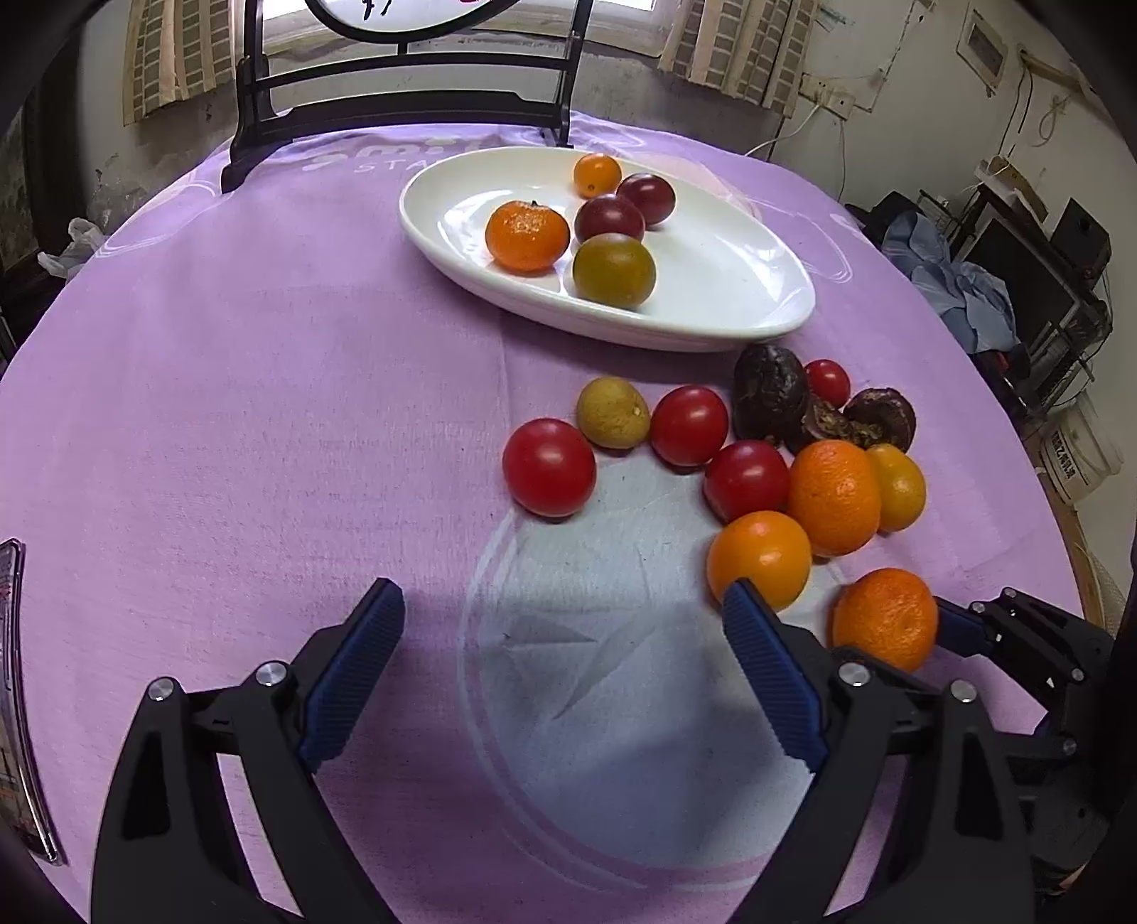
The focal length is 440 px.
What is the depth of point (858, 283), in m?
0.317
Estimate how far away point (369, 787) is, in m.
0.089
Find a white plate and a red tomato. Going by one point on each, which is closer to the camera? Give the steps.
White plate: pixel (728, 283), depth ≈ 25.2 cm
Red tomato: pixel (546, 460), depth ≈ 13.2 cm
Depths: 13.2 < 25.2
Closer: red tomato
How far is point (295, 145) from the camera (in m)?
0.336
